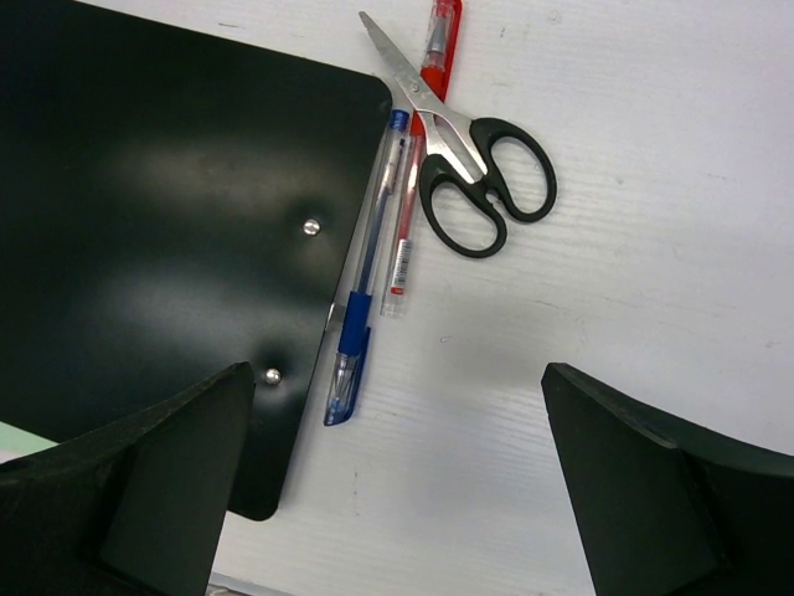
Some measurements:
[INFO] the red pen at pixel (444,18) offset from the fingertips along pointing direction: 5.9 inches
[INFO] end effector tip to the black clipboard at pixel (175,158) distance: 6.4 inches
[INFO] the blue pen at pixel (354,342) L-R distance from jaws: left: 0.8 inches
[INFO] remaining stroke from the fingertips to the blue pen at pixel (354,342): 2.2 inches
[INFO] the red pen at pixel (444,18) left or right of hand: right
